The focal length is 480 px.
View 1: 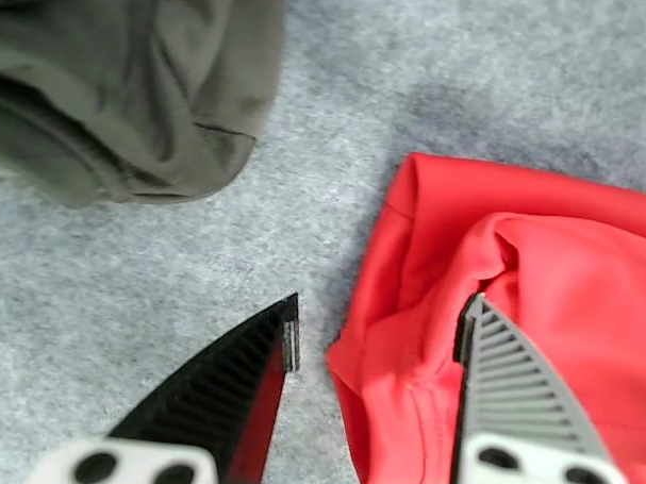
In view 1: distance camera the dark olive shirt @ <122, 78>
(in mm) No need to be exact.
136
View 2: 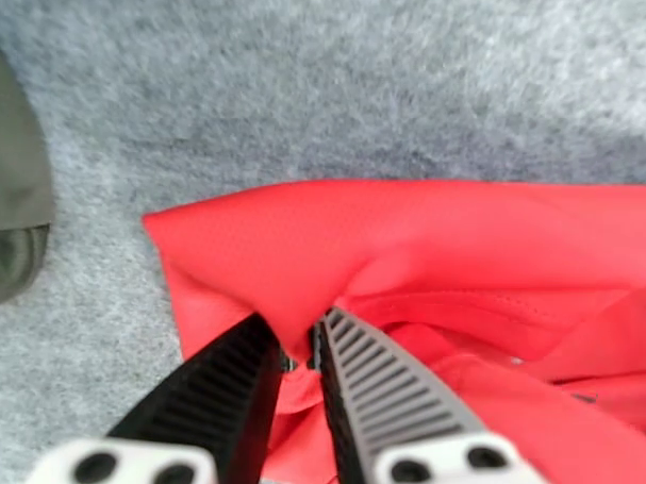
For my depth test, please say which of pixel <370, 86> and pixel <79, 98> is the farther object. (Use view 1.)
pixel <370, 86>
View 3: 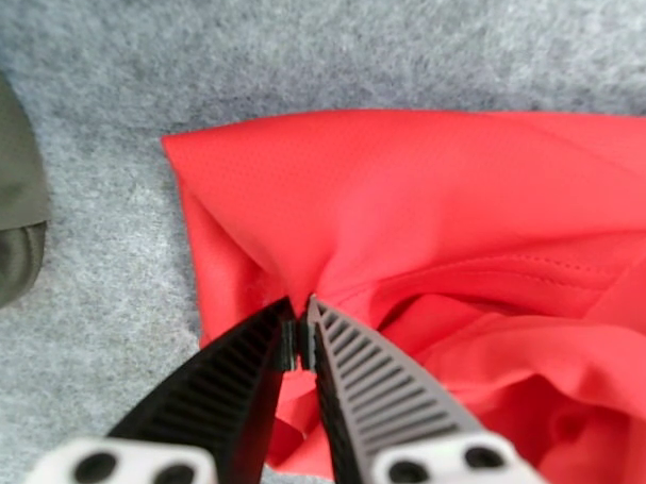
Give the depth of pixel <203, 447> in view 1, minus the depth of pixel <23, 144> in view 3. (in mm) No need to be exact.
-43
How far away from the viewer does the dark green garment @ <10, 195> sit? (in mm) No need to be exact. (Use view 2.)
133
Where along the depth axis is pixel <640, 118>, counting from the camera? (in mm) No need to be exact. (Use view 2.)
132
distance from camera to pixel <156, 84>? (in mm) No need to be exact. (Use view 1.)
133
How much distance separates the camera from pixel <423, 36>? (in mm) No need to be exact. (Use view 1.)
145
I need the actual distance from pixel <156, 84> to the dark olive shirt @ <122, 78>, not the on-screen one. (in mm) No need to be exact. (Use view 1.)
12
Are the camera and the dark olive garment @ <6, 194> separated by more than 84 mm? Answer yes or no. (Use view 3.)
Yes
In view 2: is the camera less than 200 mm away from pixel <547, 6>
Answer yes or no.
Yes
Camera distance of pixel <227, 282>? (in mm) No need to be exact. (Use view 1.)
187
